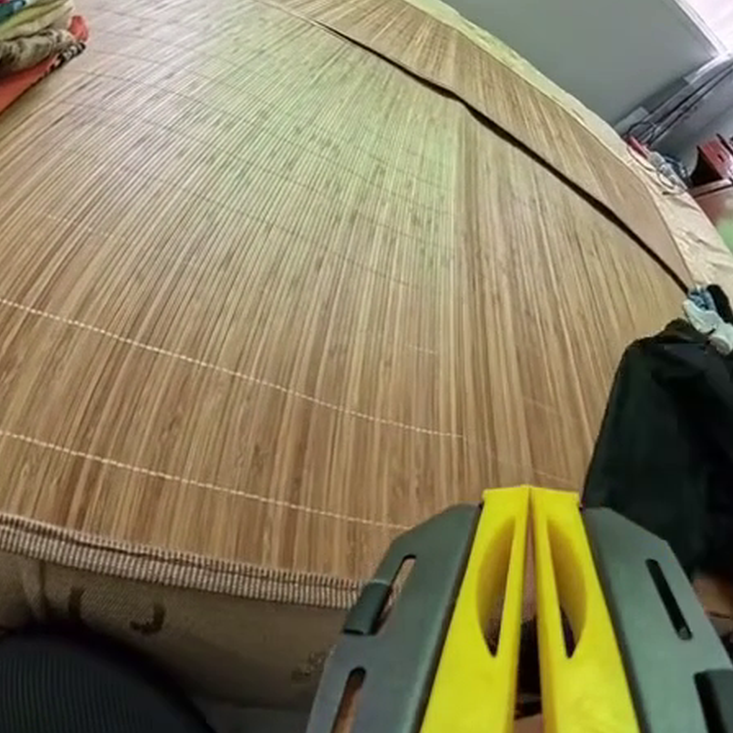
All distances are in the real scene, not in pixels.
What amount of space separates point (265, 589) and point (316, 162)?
65.7cm

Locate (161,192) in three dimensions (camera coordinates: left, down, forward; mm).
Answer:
(269, -229, 580)

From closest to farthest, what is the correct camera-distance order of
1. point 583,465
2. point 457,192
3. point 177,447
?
point 177,447 < point 583,465 < point 457,192

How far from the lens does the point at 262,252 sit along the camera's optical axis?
590 millimetres

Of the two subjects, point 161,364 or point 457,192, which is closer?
point 161,364

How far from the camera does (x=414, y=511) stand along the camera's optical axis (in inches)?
17.86

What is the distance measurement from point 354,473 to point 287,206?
0.402m

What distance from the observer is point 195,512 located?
1.220 ft

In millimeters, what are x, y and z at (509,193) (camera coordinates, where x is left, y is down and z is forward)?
(-307, -422, 1058)

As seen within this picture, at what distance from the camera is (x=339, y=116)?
906 mm

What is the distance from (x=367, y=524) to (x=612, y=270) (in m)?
1.044

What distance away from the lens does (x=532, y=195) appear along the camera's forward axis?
1126 mm

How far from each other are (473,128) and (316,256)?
843 millimetres

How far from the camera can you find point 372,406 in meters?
0.515

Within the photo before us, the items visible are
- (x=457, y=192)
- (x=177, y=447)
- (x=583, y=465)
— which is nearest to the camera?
(x=177, y=447)

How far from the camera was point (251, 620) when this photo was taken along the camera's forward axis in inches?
13.99

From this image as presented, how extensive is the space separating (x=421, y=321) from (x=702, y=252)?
2.261 meters

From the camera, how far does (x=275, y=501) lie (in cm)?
40.6

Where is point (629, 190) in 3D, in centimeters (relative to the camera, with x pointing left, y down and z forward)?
(-109.8, -87.5, 185.8)

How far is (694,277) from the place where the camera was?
1662 mm

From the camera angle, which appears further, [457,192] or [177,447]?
[457,192]

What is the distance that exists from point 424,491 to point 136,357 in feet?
1.039

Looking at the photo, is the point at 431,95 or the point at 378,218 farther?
the point at 431,95
